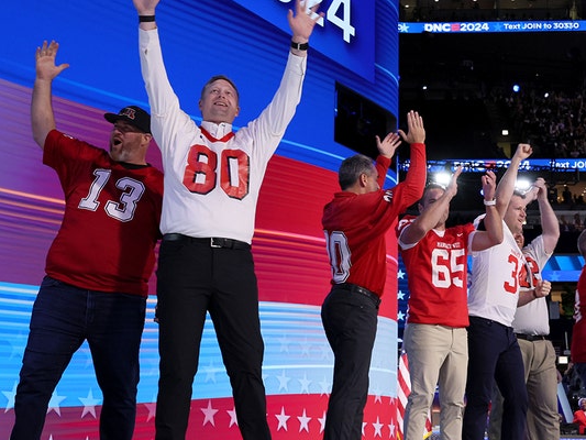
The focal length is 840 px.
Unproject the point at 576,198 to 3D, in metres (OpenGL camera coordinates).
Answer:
(10.53, 0.80, -30.97)

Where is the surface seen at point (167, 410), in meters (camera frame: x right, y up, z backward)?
(-0.53, -0.80, -3.54)

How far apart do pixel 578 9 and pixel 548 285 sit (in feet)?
106

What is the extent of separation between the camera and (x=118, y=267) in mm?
3955

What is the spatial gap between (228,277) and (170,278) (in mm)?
246

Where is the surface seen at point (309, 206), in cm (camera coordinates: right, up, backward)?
(14, 12, -717)

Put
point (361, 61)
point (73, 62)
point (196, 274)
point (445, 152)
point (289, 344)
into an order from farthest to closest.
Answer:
point (445, 152)
point (361, 61)
point (289, 344)
point (73, 62)
point (196, 274)

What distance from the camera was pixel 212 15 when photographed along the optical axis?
21.7 feet

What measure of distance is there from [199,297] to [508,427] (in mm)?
2298

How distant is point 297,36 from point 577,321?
318 centimetres

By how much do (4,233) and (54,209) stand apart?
0.37m

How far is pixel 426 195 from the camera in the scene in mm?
4835

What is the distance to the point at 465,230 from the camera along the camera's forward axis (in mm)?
5024

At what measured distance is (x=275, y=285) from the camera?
6745 mm

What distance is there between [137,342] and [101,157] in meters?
0.93

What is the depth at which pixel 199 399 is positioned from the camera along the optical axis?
605 cm

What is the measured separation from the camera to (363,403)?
13.6ft

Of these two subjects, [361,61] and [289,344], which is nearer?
[289,344]

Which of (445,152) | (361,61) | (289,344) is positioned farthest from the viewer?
(445,152)

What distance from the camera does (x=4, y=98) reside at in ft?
16.9

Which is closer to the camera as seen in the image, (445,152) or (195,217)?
(195,217)

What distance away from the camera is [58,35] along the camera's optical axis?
5.46 m
